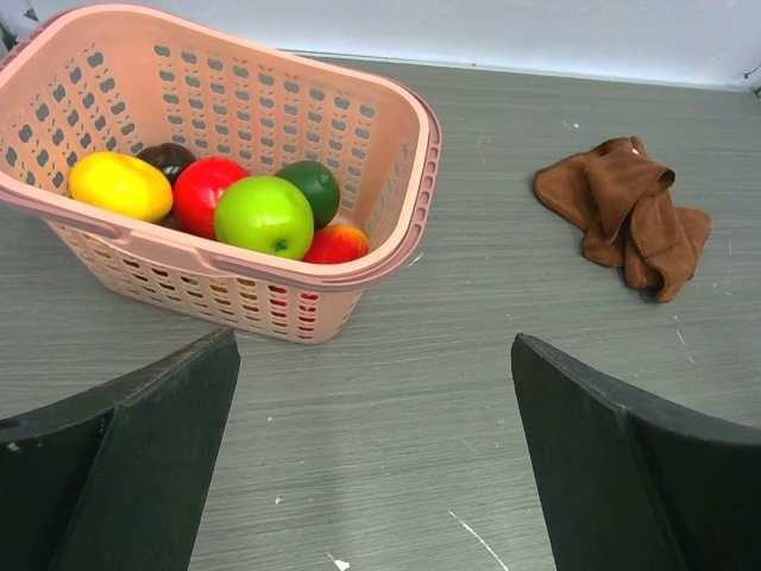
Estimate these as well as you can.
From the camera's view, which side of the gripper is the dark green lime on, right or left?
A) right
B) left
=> B
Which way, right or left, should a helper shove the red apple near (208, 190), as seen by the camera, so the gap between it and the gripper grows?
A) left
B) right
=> A
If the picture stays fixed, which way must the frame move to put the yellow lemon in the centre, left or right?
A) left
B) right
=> A
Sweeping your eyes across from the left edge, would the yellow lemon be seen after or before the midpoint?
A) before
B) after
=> A
